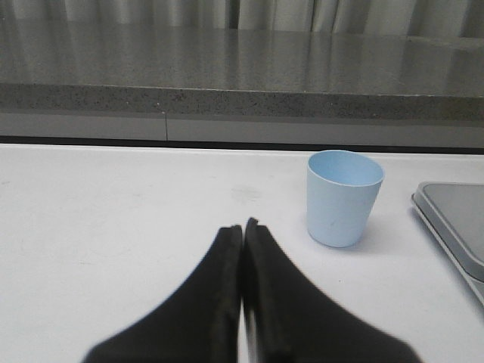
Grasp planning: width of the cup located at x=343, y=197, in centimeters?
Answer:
roughly 6.5 cm
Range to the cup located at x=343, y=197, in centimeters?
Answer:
Depth: 34.8 cm.
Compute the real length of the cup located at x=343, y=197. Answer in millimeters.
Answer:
Estimated 103 mm.
